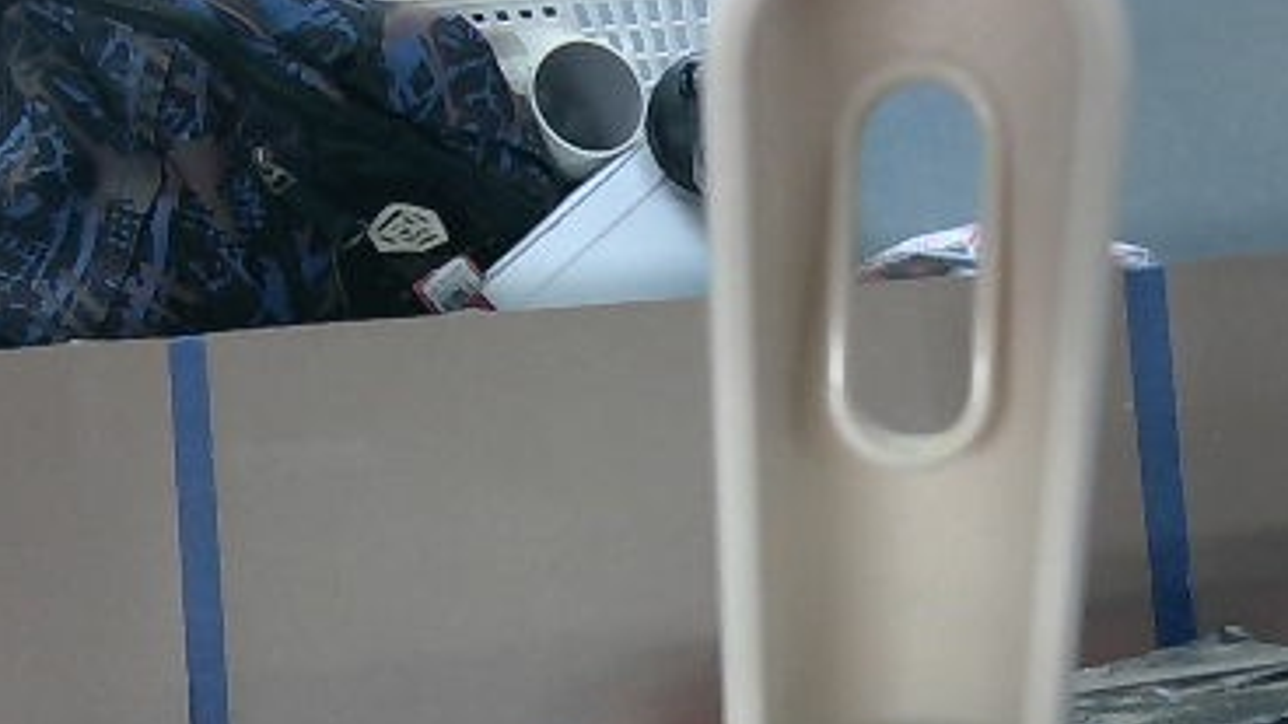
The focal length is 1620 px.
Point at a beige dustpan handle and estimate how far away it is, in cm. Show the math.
Location: (901, 571)
Endpoints: (720, 500), (1083, 522)
Apparent span = √((1083 - 720)² + (522 - 500)²) = 364 px
Physical span ≈ 3.1 cm
Distance from the camera = focal length · physical span / apparent span = 1620 · 3.1 / 364 = 13.8 cm
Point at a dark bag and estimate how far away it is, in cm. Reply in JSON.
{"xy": [145, 134], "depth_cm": 99.7}
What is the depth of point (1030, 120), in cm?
12.9
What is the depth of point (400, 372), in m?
0.396
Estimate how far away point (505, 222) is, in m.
1.151
